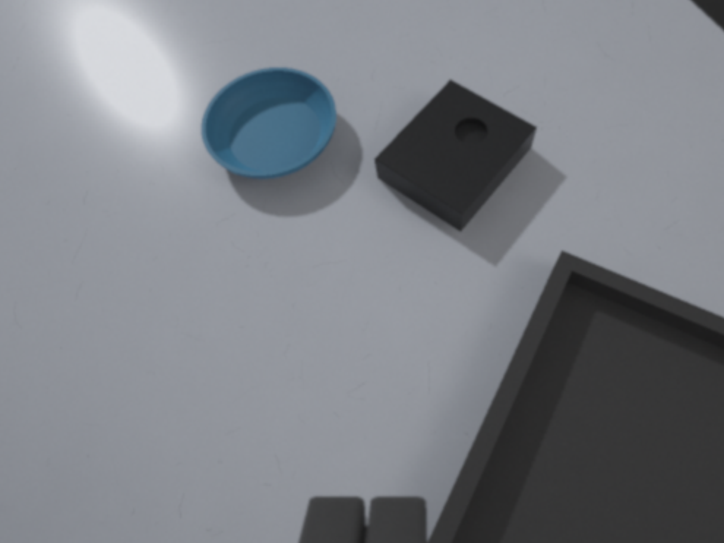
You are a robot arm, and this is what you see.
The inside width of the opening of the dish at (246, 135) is 6.4cm.
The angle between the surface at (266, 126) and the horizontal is 0°.
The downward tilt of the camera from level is 64°.
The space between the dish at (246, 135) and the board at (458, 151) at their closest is 2.7cm.
